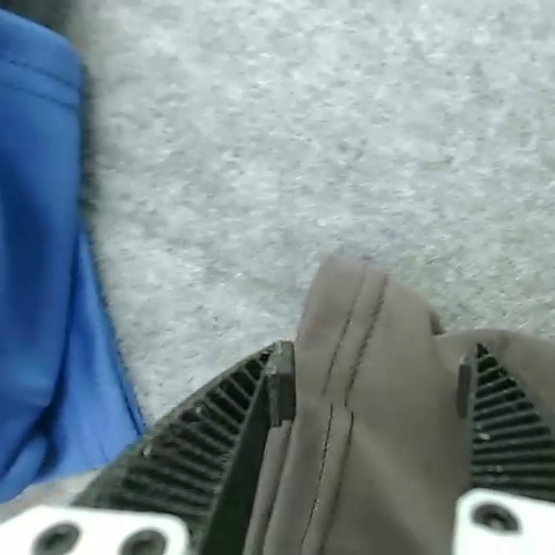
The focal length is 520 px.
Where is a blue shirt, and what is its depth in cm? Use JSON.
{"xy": [16, 231], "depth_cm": 13.8}
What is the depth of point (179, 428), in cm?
9.6
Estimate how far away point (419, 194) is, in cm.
16.0
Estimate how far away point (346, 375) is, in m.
0.155
